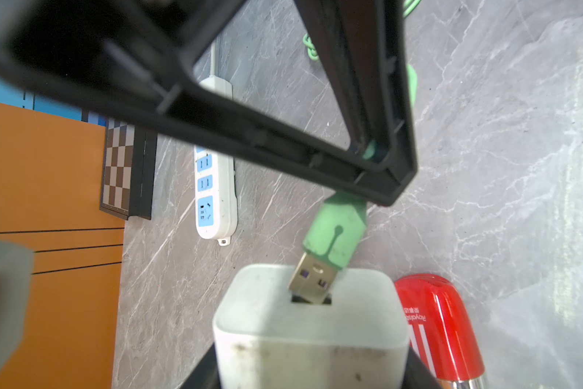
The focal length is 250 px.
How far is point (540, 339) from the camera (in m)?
0.146
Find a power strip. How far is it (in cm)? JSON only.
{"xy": [214, 166], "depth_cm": 29.7}
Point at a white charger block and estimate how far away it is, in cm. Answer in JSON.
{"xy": [311, 363], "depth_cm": 6.4}
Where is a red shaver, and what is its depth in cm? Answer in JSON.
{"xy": [443, 341], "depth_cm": 14.6}
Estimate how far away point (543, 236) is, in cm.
14.7
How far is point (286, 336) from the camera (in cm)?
6.3
